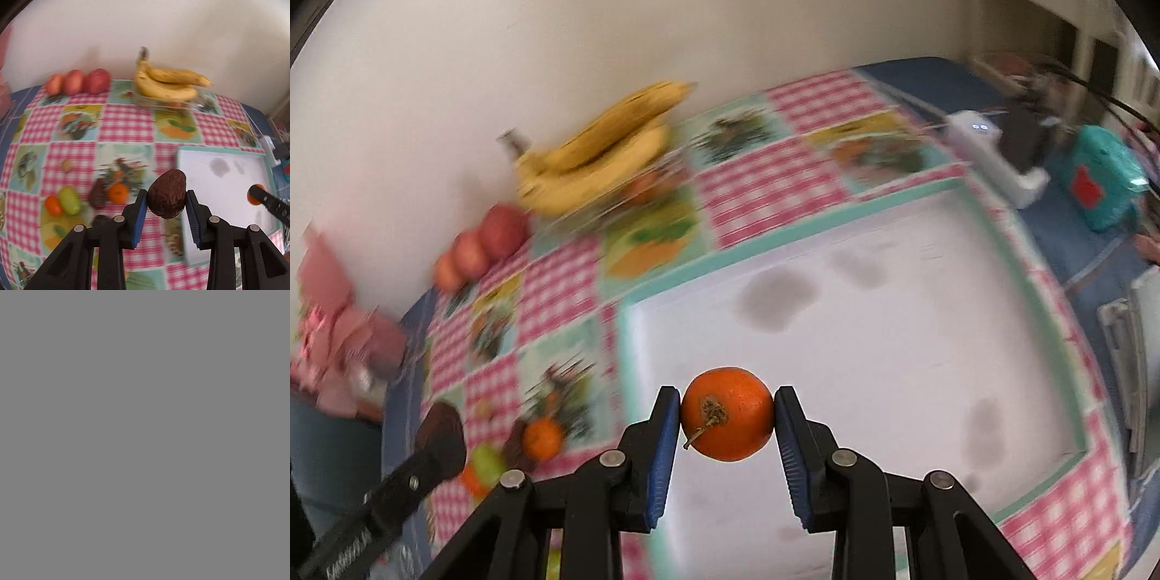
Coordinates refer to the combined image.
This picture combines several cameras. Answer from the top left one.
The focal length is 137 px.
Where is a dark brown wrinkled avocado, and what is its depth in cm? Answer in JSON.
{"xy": [166, 197], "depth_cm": 10.7}
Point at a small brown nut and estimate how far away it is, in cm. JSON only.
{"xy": [66, 165], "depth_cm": 20.9}
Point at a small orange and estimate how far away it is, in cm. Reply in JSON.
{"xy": [53, 204], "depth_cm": 16.0}
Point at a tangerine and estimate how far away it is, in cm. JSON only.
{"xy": [118, 193], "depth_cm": 20.7}
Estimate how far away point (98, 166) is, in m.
0.245
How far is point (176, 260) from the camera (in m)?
0.199
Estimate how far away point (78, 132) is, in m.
0.261
